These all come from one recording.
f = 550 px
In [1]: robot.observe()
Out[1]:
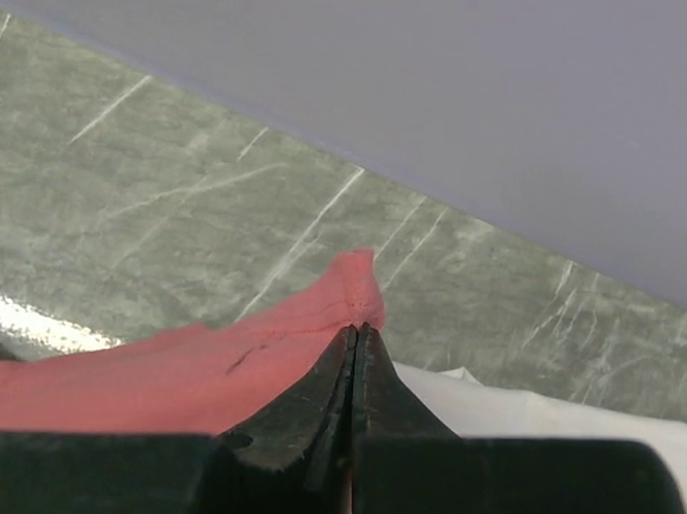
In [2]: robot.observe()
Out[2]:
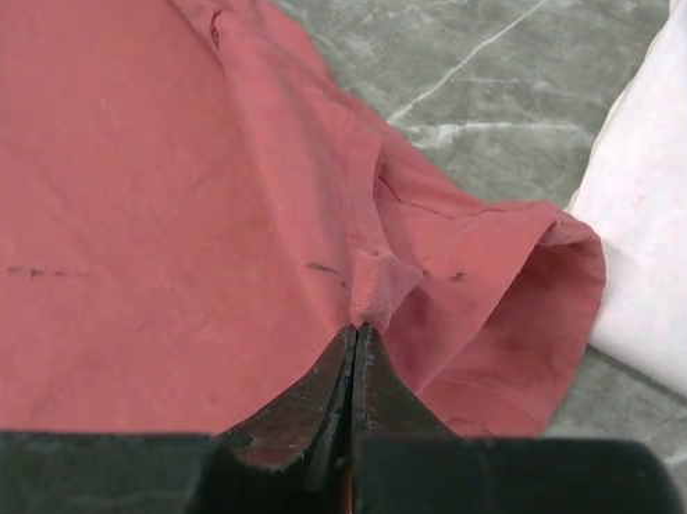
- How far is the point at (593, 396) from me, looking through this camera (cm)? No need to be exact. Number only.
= 29
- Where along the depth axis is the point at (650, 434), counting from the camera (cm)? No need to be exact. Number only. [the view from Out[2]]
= 28
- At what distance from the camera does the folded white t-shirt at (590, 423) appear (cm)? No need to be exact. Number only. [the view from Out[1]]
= 33
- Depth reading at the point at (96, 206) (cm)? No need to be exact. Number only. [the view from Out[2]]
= 33
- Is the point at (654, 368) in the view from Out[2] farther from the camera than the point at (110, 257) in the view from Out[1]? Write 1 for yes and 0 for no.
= 0
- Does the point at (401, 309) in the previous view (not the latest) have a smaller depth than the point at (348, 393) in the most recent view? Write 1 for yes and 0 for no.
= 0
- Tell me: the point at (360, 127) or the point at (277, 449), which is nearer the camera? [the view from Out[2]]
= point at (277, 449)
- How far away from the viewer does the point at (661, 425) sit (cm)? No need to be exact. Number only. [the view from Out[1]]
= 33
